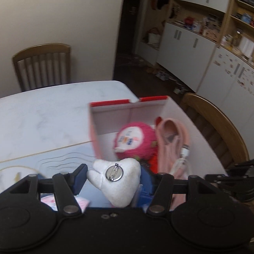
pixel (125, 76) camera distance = 221.4 cm
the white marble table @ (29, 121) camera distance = 36.5 cm
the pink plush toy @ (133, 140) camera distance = 28.6 cm
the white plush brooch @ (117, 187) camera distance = 12.1 cm
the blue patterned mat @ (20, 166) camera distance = 26.9 cm
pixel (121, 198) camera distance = 12.0 cm
